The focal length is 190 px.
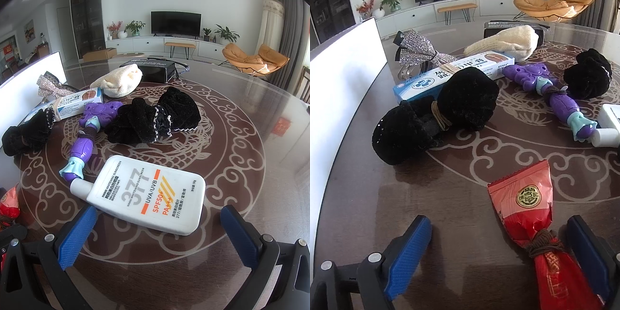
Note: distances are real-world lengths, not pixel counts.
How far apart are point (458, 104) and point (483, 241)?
0.098m

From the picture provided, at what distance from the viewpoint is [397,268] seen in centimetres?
7.0

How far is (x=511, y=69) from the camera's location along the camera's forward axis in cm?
18.6

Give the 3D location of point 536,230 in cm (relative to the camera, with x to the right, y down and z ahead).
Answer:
(3.7, 4.1, 9.2)

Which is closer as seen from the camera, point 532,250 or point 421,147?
point 532,250

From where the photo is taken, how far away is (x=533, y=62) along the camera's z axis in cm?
23.8

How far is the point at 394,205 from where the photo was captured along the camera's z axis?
0.430 ft

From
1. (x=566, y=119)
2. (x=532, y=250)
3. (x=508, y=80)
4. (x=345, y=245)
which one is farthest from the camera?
(x=508, y=80)

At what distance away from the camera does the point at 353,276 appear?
61 millimetres

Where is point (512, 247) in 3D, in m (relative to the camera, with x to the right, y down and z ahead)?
(0.027, 0.056, 0.103)

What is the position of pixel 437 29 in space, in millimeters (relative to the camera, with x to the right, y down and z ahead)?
(-86, -327, 417)

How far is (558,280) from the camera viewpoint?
0.231 feet

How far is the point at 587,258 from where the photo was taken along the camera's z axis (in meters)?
0.069

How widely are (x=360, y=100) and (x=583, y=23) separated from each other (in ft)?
8.791

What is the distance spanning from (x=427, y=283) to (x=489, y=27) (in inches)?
13.77

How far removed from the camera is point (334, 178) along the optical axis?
0.158 meters

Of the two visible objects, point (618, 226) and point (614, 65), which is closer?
point (618, 226)

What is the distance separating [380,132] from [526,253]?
0.132m

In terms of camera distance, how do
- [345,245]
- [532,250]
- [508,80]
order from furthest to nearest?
[508,80] → [345,245] → [532,250]

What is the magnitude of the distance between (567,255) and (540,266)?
0.65 inches

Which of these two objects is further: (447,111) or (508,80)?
(508,80)

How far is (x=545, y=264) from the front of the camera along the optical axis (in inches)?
3.15

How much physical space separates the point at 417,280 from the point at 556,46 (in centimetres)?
38.1
